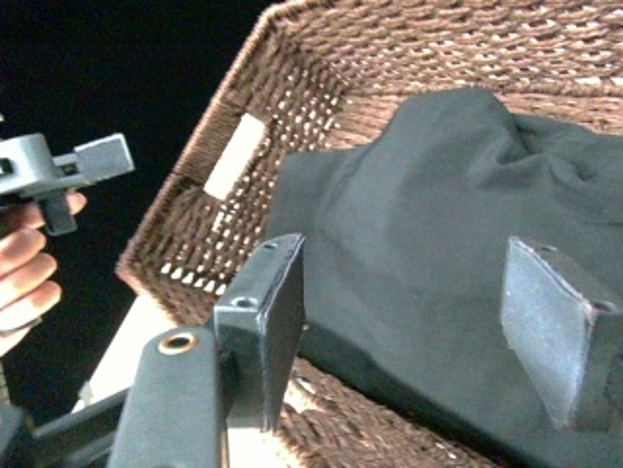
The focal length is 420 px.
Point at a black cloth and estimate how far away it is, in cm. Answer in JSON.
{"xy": [409, 205], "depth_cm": 24.7}
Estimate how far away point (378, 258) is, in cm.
25.2
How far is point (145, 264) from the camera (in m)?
0.342
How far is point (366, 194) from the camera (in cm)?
27.5
